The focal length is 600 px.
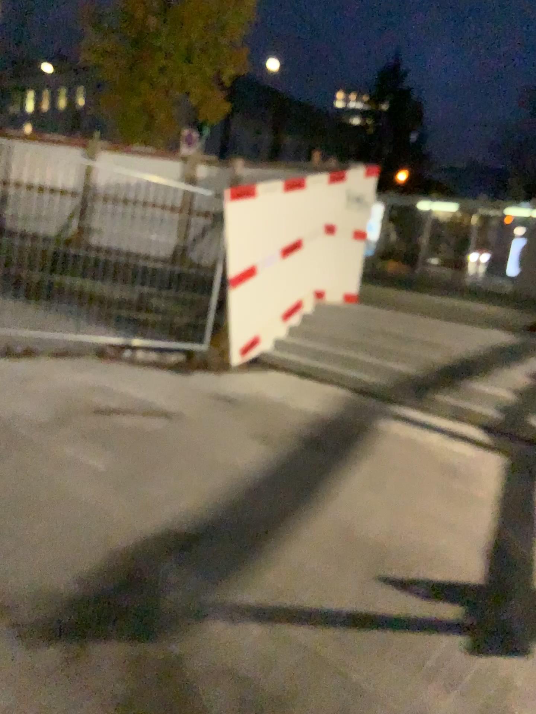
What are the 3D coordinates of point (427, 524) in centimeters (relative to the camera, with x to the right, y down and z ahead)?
(93, 101, 349)

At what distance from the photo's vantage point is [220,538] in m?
2.95

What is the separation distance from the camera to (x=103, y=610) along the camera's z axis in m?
2.30

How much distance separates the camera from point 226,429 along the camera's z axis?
4660 millimetres

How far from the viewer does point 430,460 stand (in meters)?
4.76

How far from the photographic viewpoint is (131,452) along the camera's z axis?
3.89 metres

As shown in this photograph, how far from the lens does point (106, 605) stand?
2334 millimetres

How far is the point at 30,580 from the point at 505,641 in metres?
1.94

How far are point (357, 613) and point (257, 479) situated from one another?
1.32m

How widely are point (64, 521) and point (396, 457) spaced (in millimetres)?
2708

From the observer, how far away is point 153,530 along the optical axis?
2.92m

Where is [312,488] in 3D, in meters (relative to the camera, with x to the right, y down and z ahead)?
(0.28, 0.87, 3.76)

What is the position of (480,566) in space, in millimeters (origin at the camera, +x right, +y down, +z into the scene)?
(1087, 1108, 3078)

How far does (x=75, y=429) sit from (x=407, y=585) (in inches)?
97.9

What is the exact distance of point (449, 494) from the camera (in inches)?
159

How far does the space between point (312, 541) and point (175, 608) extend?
3.01ft

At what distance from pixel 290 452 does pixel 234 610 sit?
6.72 ft

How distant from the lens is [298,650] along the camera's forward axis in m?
2.20
